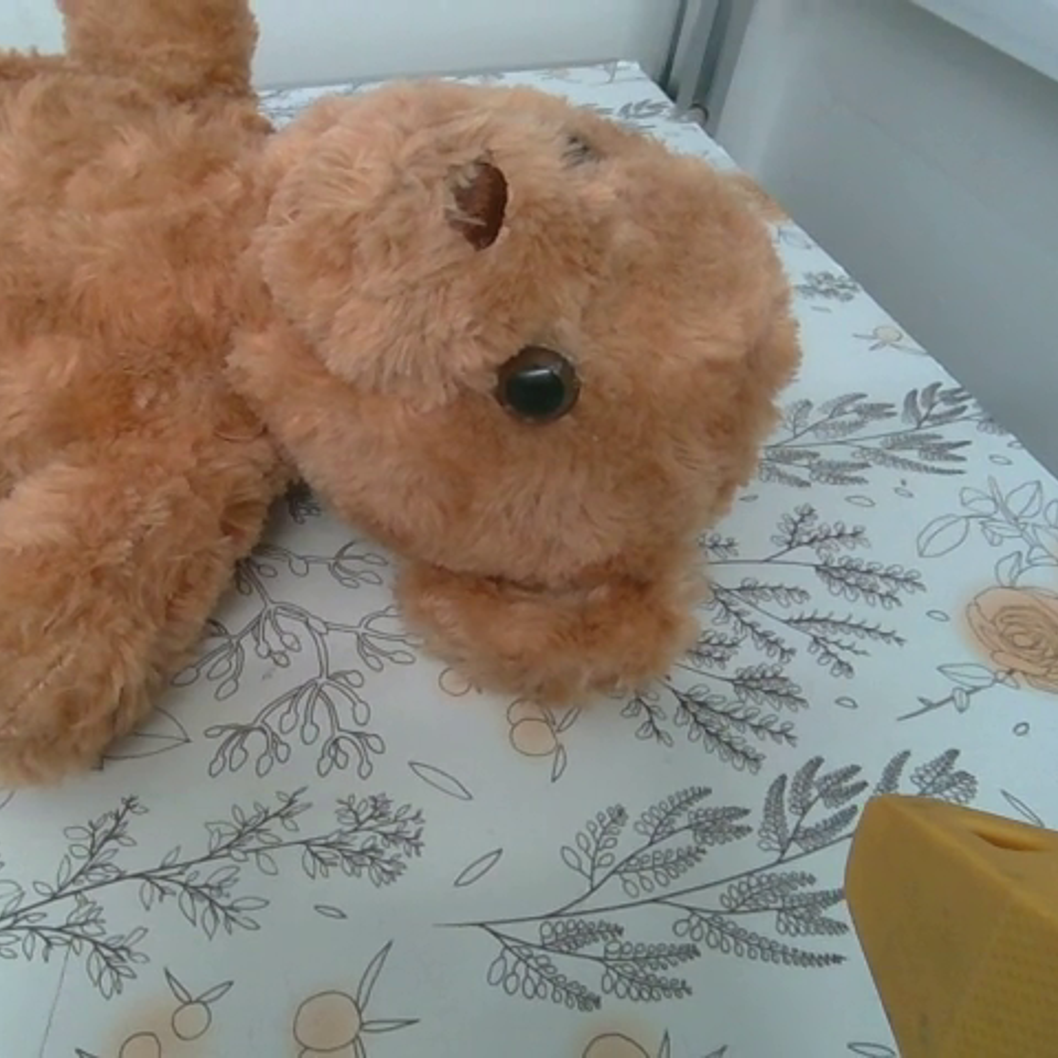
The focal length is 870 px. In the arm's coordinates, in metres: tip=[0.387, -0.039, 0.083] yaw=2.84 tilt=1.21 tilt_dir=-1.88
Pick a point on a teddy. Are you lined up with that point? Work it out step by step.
Teddy: pixel (80, 307)
Going straight down, the gripper lands at: (409, 1011)
Error right in the picture ≈ -0.064 m
Error up in the picture ≈ 0.108 m
Picture right, in the arm's axes = (cos(yaw), sin(yaw)) = (cos(2.84), sin(2.84)) = (-0.955, 0.297)
Picture up, in the arm's axes = (-sin(yaw), cos(yaw)) = (-0.297, -0.955)
Move = error right * picture right + error up * picture up = -0.064 * (-0.955, 0.297) + 0.108 * (-0.297, -0.955) = (0.029, -0.122) m
New position = tip + move = (0.387, -0.039) + (0.029, -0.122) = (0.416, -0.161) m
Length of the move = sqrt(0.029^2 + (-0.122)^2) = 0.125 m
Lined up (within 0.02 m)? 0.125 >= 0.02, so no
